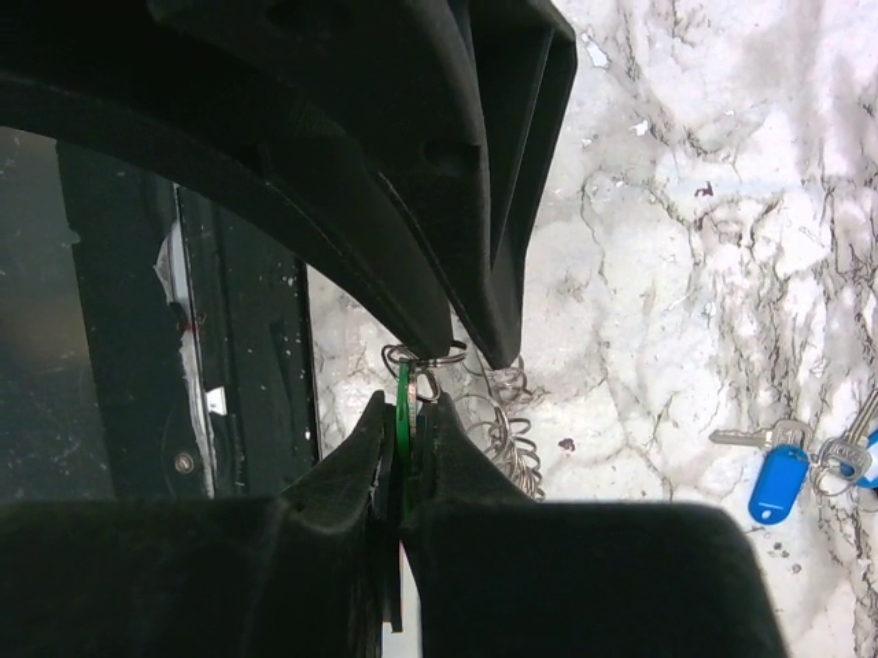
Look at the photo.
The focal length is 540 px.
(1) How long do you think the blue key at (785,466) is in m? Leave out the unit.
Solution: 0.048
(2) In the real world, how wide is the blue key at (785,466) in m? Leave out the unit.
Solution: 0.024
(3) Find the depth of the blue key at (785,466). (in m) Leave out the unit.
Solution: 0.293
